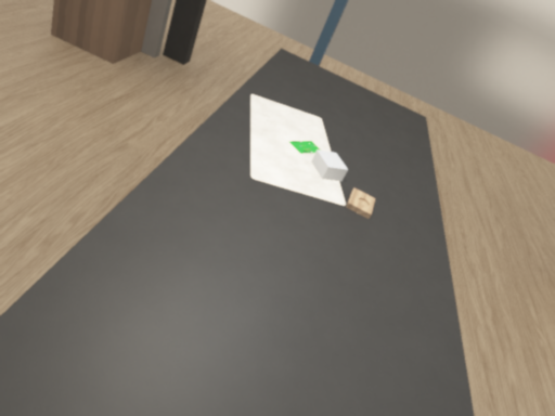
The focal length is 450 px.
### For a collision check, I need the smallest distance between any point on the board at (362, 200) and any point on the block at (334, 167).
About 4 centimeters

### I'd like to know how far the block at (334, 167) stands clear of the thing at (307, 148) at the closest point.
About 3 centimeters

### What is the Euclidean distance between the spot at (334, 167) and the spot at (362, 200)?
About 10 centimeters

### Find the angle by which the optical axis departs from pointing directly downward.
About 57 deg

